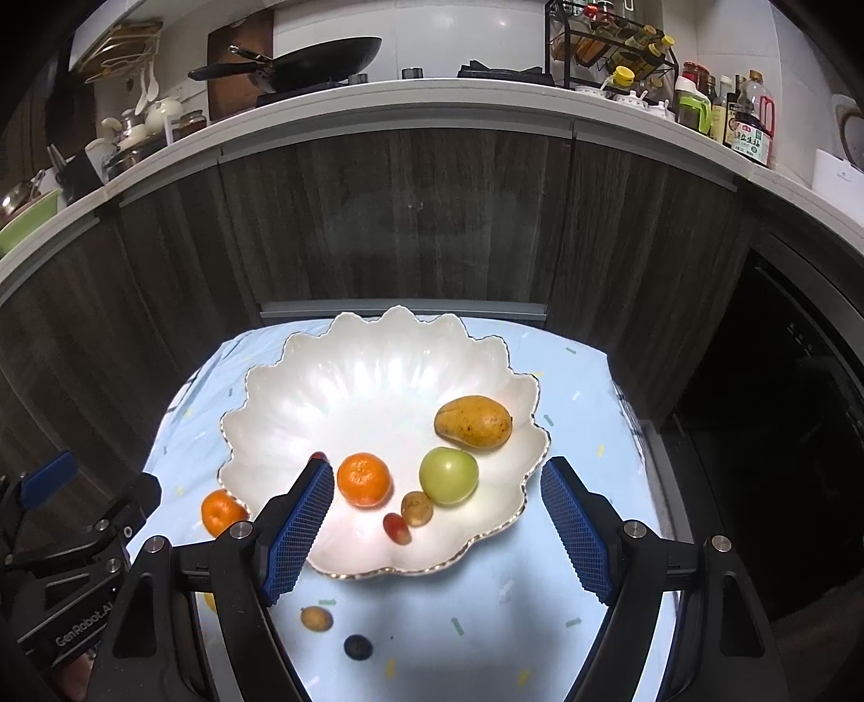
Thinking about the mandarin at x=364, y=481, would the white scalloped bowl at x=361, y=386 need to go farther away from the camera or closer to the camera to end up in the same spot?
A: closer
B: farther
A
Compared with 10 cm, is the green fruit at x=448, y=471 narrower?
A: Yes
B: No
A
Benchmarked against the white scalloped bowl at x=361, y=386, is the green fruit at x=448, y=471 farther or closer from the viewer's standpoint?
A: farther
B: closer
B
